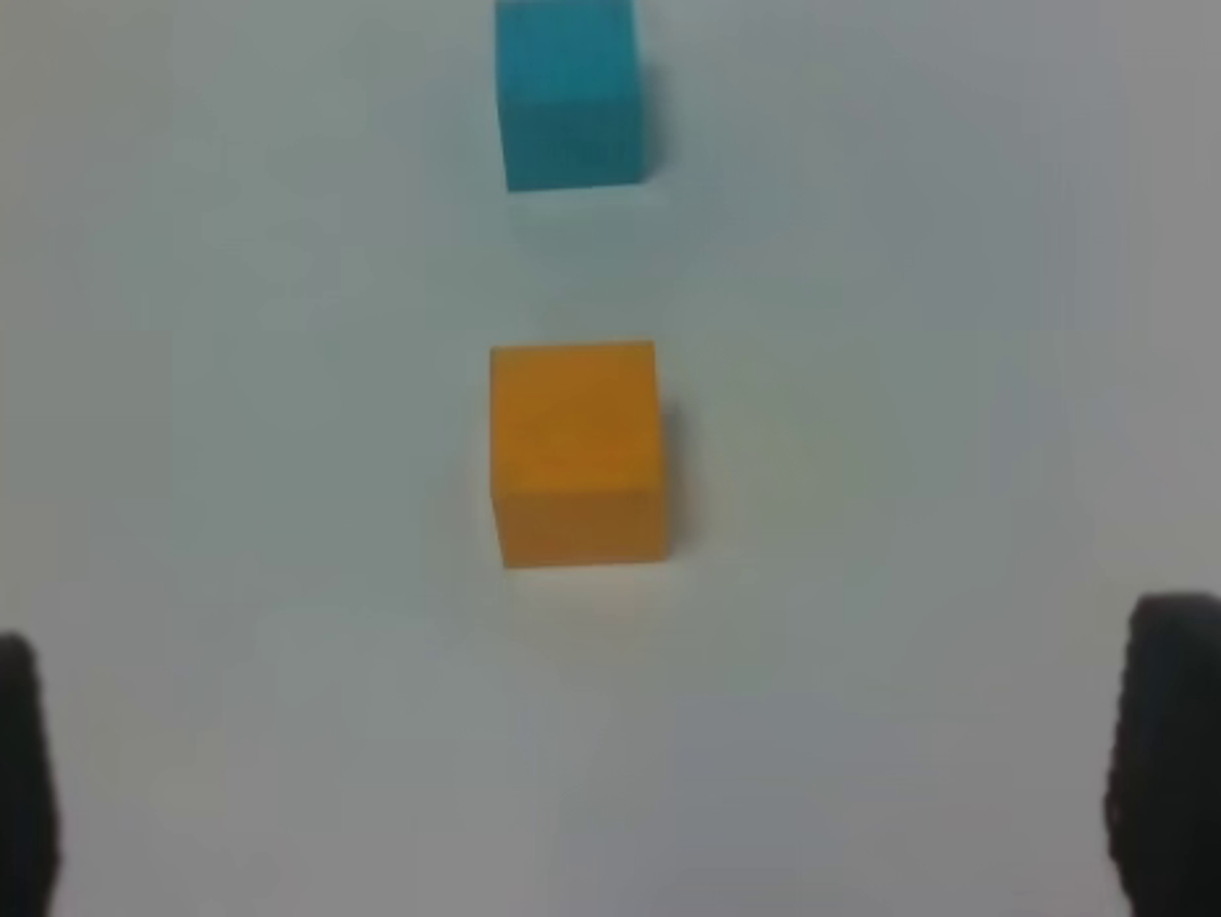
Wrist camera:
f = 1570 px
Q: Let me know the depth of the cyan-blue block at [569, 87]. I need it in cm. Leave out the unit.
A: 43
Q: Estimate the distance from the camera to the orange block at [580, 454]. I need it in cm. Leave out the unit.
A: 36
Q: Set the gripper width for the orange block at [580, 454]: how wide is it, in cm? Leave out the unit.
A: 4
